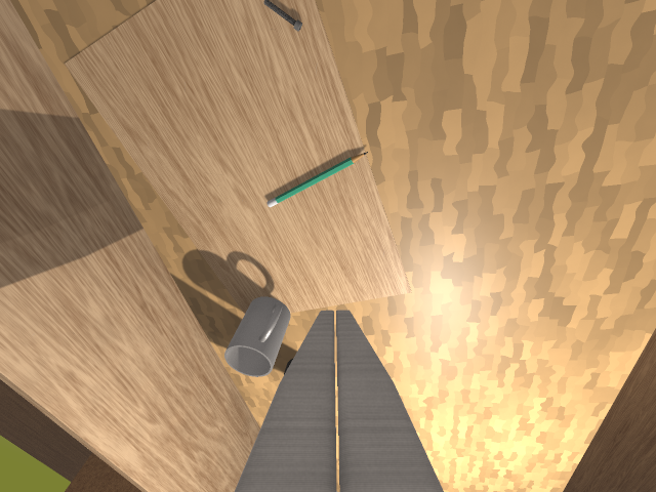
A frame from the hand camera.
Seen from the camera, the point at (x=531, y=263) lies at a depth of 15.0 in.
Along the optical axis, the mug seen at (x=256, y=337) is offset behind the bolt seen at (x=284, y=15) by 6.0 in.
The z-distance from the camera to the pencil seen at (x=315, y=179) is 14.1 in.
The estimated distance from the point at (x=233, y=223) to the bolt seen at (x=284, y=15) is 9.8 in.
